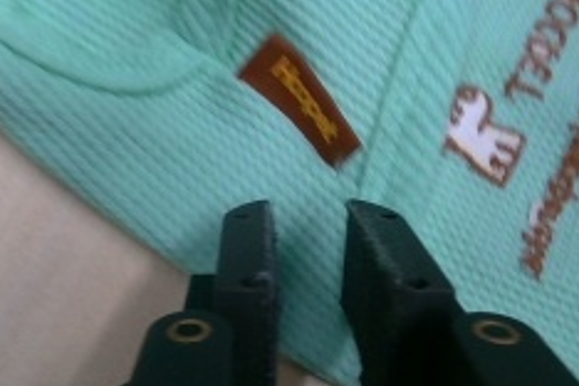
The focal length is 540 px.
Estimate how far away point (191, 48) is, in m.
0.102
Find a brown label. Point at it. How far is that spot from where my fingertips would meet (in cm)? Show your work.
Where the fingertips would meet: at (308, 248), depth ≈ 11.4 cm
Brown label: at (278, 72), depth ≈ 10.0 cm
Forward = object depth − fingertip depth = 10.0 − 11.4 = -1.4 cm
Right of the fingertips ≈ -0.7 cm
Down from the fingertips ≈ -3.3 cm
Total distance = √(forward² + right² + down²) = √((-1.4)² + (-0.7)² + (-3.3)²) = 3.7 cm
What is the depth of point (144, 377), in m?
0.061
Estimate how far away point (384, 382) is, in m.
0.074
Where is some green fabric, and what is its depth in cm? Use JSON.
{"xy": [92, 21], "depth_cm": 10.3}
